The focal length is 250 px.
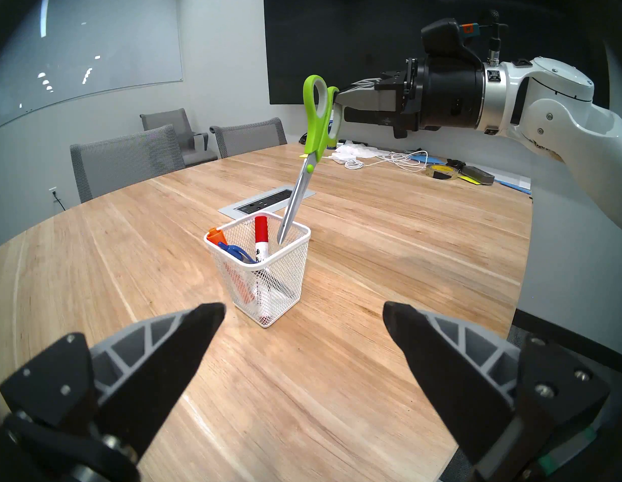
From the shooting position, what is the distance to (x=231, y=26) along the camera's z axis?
1.53 meters

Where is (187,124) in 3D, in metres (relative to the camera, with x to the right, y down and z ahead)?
(-1.250, -1.187, 2.313)

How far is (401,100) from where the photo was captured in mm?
253

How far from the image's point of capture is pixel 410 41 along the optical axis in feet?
2.83

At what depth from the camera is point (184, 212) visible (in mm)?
590

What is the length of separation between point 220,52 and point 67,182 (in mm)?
1741

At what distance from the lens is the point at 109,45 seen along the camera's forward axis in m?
1.56

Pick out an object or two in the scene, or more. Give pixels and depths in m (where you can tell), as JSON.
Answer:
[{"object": "red-capped marker", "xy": [261, 233], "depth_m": 0.316}, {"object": "orange-capped marker", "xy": [215, 235], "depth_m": 0.271}, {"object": "blue pen", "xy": [235, 251]}]

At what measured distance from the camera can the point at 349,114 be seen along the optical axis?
1158 millimetres

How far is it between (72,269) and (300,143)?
1251 millimetres

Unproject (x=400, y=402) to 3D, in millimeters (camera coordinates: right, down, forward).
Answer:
(88, 158, 221)

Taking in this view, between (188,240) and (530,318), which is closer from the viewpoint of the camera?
(188,240)

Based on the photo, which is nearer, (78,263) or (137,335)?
(137,335)

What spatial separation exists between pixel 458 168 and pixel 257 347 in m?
0.93

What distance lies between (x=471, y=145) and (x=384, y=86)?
986 mm

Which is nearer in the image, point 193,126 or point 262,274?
point 262,274

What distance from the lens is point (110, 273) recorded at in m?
0.39

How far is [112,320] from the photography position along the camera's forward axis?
11.75 inches
